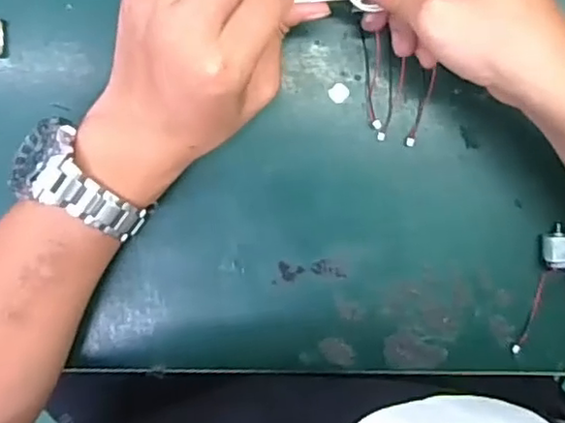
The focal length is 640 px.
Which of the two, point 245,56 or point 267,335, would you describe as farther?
point 267,335

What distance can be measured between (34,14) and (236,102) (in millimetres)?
171

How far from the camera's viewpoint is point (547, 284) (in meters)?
0.420

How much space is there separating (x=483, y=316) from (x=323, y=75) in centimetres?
18.8

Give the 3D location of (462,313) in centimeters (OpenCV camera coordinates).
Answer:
(11.7, 6.4, 42.5)

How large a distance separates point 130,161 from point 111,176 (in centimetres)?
1.3

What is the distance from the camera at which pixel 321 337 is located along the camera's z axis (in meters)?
0.426

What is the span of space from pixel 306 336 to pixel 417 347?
7.2 cm

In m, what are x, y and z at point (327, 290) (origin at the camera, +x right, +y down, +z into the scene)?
(0.029, 0.049, 0.422)

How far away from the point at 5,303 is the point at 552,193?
0.334 meters

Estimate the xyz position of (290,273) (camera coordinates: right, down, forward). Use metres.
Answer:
(0.005, 0.038, 0.421)

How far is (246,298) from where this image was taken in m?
0.422

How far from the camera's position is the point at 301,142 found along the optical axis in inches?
16.11

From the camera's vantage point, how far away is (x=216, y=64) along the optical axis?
0.964 ft

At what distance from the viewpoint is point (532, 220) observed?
1.372 ft

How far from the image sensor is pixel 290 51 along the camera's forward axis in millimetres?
401

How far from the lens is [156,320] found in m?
0.425

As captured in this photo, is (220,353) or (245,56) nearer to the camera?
(245,56)

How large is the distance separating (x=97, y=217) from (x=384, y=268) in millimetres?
182

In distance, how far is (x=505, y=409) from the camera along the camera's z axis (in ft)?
1.170
